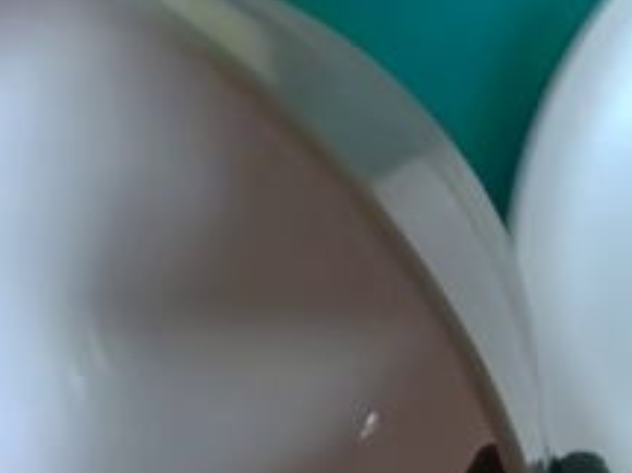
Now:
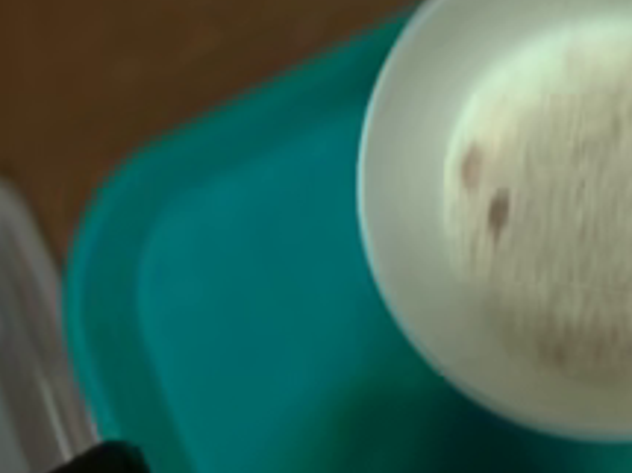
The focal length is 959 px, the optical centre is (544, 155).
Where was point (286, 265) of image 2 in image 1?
out of view
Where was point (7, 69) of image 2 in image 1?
out of view
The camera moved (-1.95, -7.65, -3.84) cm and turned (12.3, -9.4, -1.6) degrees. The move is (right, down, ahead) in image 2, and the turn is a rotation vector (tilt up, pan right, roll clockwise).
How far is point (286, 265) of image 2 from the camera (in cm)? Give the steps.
In image 1: out of view, so can't triangulate
Depth ≈ 28.0 cm
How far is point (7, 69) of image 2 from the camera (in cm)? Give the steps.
In image 1: out of view, so can't triangulate
Depth ≈ 30.2 cm
